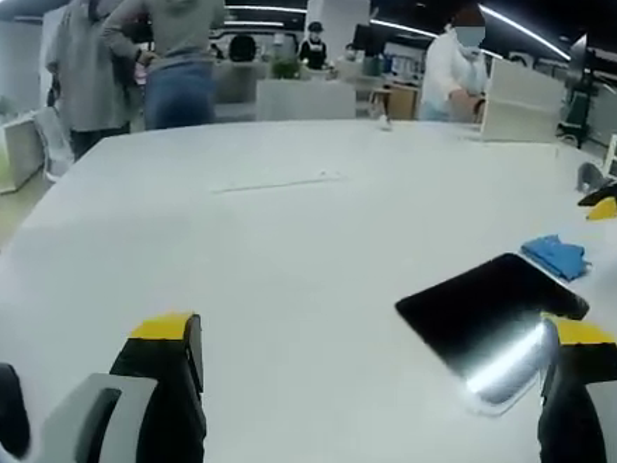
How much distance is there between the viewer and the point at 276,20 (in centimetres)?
469.6

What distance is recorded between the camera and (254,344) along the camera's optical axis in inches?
11.41

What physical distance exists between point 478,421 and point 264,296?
0.27 meters

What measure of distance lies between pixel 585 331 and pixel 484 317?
25.5cm

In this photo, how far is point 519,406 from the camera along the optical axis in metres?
0.19

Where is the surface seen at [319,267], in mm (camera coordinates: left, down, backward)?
(-14, 49, -406)

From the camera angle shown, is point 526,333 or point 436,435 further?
point 526,333

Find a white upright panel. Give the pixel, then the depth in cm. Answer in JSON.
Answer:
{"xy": [522, 101], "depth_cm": 105.9}

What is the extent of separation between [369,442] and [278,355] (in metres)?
0.12

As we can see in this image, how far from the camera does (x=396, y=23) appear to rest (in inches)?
172.56

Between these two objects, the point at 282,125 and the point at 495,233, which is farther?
the point at 282,125

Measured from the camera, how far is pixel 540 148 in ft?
3.89

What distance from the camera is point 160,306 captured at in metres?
0.33

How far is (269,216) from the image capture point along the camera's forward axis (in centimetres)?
54.2

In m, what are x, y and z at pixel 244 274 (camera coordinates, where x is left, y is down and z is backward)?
(0.087, 0.058, -0.394)

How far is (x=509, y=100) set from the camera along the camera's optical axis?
1031mm

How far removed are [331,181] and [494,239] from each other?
39.3cm

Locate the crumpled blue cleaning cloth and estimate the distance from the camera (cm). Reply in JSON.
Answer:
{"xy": [556, 253], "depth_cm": 36.6}

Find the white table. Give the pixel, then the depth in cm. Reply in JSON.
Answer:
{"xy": [272, 236], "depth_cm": 48.0}

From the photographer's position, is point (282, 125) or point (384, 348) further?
point (282, 125)

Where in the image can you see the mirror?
(490, 299)
